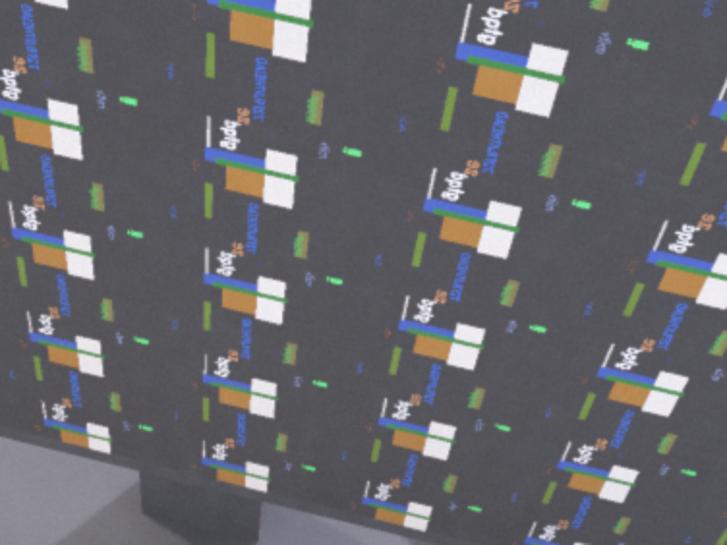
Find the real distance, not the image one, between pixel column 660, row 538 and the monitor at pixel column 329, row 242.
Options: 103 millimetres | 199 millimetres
199 millimetres
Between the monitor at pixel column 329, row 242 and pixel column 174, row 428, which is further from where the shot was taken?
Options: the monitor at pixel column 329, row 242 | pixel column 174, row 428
pixel column 174, row 428
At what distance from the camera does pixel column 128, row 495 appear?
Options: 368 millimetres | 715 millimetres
715 millimetres
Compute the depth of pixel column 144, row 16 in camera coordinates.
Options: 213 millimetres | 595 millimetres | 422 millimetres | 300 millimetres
422 millimetres
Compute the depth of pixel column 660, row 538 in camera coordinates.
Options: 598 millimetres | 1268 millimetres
598 millimetres
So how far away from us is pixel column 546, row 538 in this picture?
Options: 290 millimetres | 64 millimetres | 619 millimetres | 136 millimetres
619 millimetres
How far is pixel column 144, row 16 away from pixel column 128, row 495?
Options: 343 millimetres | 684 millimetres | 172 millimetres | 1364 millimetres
343 millimetres
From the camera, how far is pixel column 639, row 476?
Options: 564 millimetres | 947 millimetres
564 millimetres
